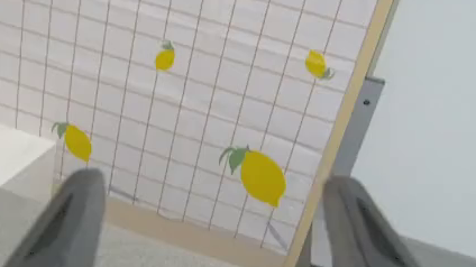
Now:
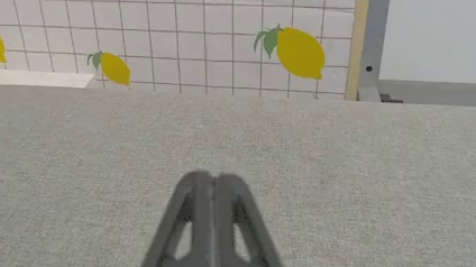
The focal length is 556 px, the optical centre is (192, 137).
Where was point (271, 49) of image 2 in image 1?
[234, 167]
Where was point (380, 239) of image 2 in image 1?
out of view
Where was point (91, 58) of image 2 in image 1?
[56, 127]
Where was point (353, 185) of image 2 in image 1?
out of view
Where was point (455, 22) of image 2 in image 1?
[418, 182]
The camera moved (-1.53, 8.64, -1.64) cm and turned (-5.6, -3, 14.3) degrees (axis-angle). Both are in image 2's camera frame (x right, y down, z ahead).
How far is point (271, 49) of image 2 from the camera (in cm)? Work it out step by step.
In image 1: (234, 167)
Lens distortion: small
With the camera's turn undone = (234, 167) rotated by (5.6, 3, -14.3) degrees = (263, 98)
Shift in y = 98 - 49 = 49 px
Pixels from centre = 98 - 137 = -39 px
Depth = (focal length · move down - pixels from centre · move ahead) / shift = (556 · 8.64 - (-39) · (-1.64)) / 49 = (4803.84 - 63.96) / 49 = 4739.88 / 49 = 96.7 cm
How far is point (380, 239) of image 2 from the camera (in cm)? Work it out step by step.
In image 1: out of view, so can't triangulate
Depth by eye ≈ 29.7 cm
